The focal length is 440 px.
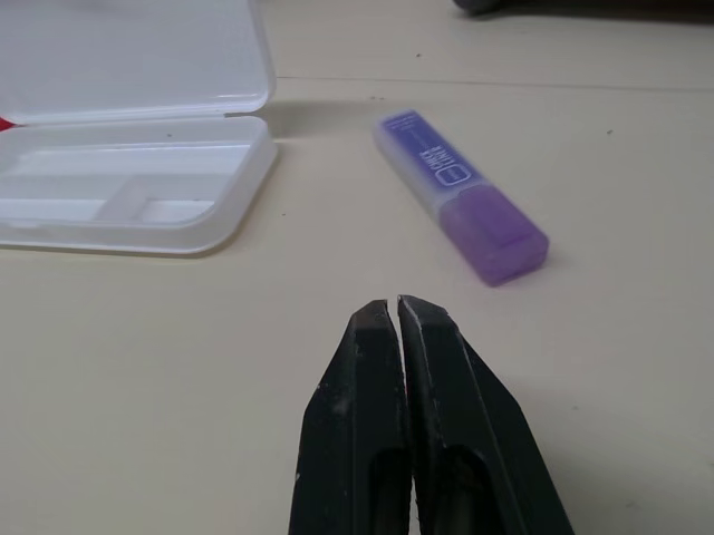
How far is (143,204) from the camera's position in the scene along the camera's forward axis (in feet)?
0.738

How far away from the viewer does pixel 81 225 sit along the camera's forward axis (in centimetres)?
19.9

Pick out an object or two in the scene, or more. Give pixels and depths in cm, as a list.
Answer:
- purple marker (460,193): 17.3 cm

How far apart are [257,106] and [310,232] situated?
9.2cm

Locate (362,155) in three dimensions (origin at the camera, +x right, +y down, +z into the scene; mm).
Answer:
(6, -60, 233)

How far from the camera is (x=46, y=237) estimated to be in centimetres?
21.2

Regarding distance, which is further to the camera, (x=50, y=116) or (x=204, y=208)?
(x=50, y=116)

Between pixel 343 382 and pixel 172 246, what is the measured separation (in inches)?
5.77

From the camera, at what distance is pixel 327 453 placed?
60mm

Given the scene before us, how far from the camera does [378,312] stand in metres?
0.087

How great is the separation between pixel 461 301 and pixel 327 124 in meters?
0.152

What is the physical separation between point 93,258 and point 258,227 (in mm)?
81

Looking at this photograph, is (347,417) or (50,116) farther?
(50,116)

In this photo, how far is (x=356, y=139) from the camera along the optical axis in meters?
0.244

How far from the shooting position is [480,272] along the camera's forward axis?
0.160 meters

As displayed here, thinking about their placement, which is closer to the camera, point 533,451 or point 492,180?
point 533,451

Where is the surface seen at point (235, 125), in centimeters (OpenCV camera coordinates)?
(-6.4, -8.1, 24.6)

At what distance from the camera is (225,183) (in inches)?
8.93
